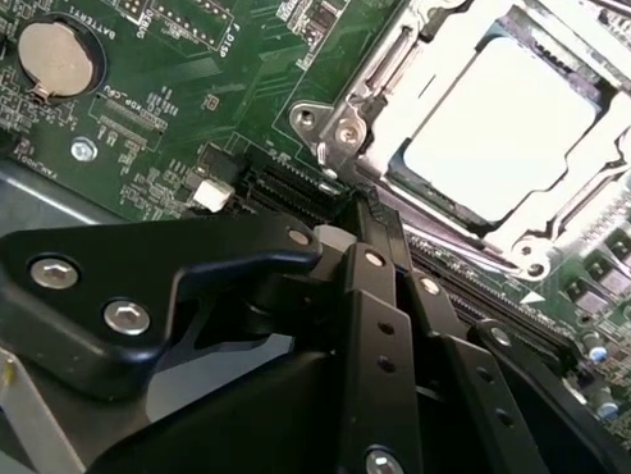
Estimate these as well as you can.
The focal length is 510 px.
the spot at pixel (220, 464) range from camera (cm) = 6
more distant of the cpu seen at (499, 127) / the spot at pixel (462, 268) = spot at pixel (462, 268)
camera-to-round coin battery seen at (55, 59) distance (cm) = 14
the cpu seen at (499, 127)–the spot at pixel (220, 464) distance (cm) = 12
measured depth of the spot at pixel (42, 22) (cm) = 14
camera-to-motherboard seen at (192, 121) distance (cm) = 16
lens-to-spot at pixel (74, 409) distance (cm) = 7
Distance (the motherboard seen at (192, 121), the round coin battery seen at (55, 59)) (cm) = 4
